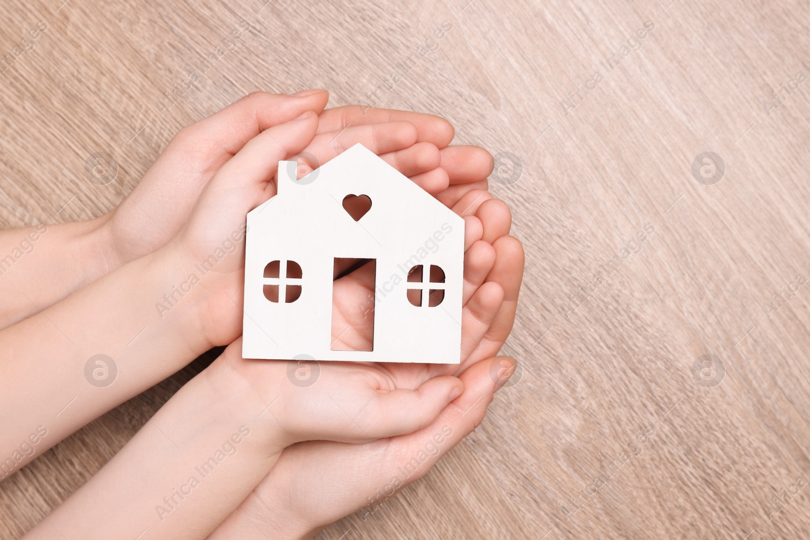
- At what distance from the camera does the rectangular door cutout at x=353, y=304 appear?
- 346 mm
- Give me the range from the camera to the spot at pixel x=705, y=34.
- 388 mm
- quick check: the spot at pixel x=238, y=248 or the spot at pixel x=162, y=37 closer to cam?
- the spot at pixel x=238, y=248
